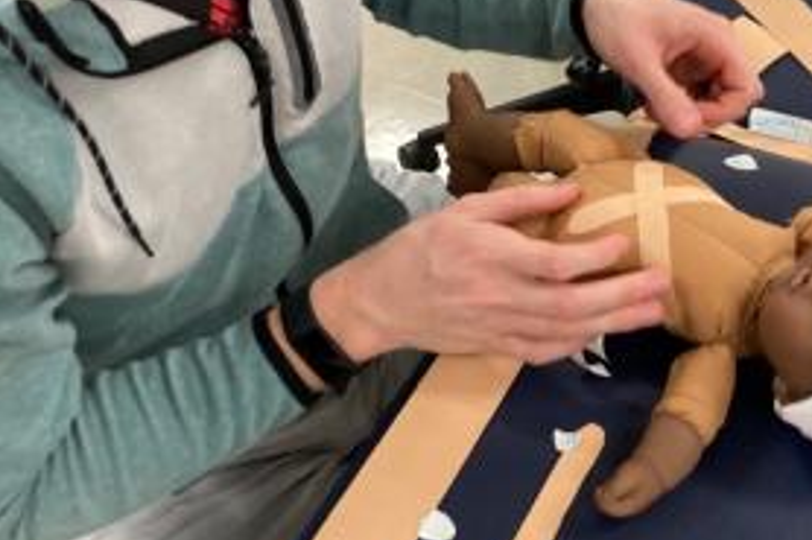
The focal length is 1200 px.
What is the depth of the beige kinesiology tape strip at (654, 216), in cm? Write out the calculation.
Edge pixels: (566, 232), (724, 202)
Real size ~ 11.1 cm
Apparent size = sqrt((724 - 566)**2 + (232 - 202)**2) = 161 px
Depth = focal length * real size / apparent size = 1200 * 11.1 / 161 = 82.7 cm
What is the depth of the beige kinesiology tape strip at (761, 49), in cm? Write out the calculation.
Edge pixels: (736, 17), (774, 66)
Real size ~ 5.4 cm
Apparent size = sqrt((774 - 736)**2 + (66 - 17)**2) = 62 px
Depth = focal length * real size / apparent size = 1200 * 5.4 / 62 = 104.5 cm
